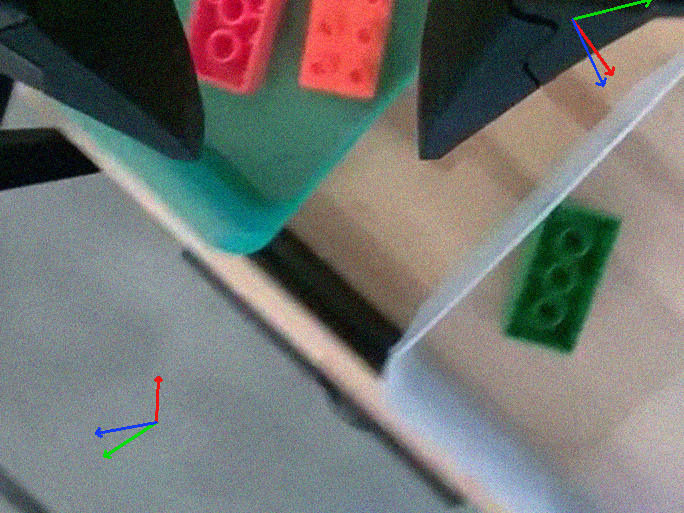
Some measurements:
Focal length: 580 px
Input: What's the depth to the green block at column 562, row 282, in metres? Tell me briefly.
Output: Estimated at 0.248 m.
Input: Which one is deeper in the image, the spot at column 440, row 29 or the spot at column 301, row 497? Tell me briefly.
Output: The spot at column 301, row 497.
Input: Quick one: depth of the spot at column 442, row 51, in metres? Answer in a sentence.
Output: It's roughly 0.085 m from the lens.
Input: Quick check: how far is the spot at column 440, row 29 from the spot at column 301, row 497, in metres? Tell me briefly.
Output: Around 1.399 m.
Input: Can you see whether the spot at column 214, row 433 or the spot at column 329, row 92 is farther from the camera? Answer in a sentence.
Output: It would be the spot at column 214, row 433.
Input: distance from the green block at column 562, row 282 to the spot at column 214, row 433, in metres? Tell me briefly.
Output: Roughly 1.232 m.
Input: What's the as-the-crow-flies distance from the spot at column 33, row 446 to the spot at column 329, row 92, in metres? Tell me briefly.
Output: Close to 1.520 m.
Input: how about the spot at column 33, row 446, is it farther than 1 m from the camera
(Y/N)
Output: Y
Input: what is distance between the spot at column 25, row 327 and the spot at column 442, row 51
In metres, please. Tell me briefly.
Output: About 1.503 m apart.
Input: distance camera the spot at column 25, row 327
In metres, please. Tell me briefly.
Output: About 1.373 m.
